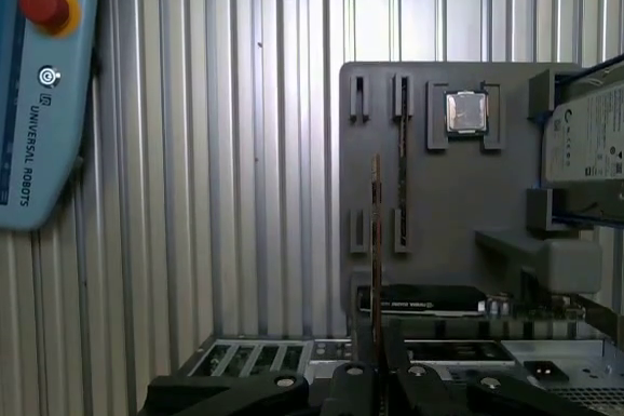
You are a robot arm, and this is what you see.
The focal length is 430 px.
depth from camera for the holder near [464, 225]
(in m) About 0.365 m from the camera.
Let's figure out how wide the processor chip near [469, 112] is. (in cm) About 3.3 cm across.
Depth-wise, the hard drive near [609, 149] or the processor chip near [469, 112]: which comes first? Pretty sure it's the hard drive.
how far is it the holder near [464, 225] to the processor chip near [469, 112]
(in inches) Looks like 3.7 in.
